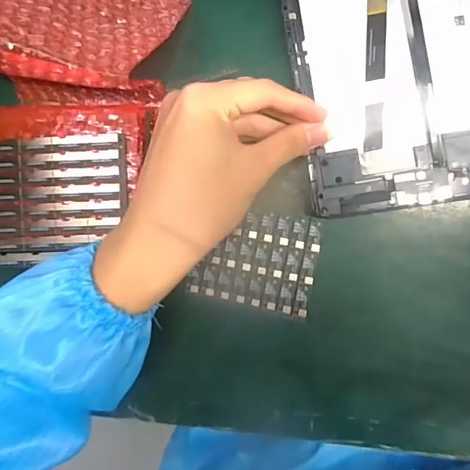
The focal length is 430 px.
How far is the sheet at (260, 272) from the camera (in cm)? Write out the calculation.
Edge pixels: (184, 282), (307, 312)
Actual span ≈ 9.7 cm
Apparent span = √((307 − 184)² + (312 − 282)²) = 127 px
Depth = focal length × actual span ÷ apparent span = 430 × 9.7 ÷ 127 = 32.8 cm
